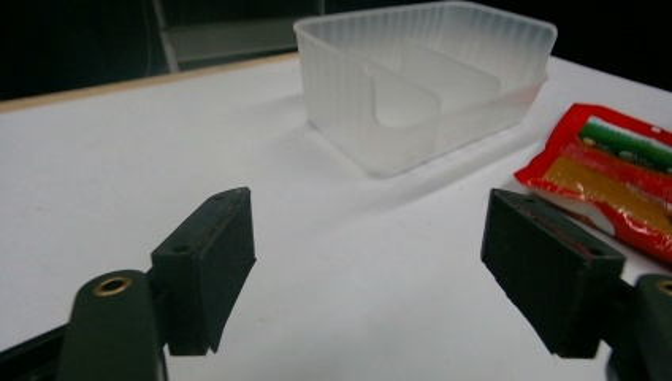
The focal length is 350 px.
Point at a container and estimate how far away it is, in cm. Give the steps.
Pixel: (423, 73)
Opposite edges: (306, 101), (545, 71)
Size in pixels = √((545 - 306)² + (101 - 71)²) = 241 px
Actual size ≈ 24.7 cm
Distance from the camera = focal length · actual size / size in pixels = 350 · 24.7 / 241 = 35.9 cm
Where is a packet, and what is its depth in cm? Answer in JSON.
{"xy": [598, 172], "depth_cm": 27.7}
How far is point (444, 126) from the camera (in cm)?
28.3
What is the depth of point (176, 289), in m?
0.07
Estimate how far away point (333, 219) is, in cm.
25.4
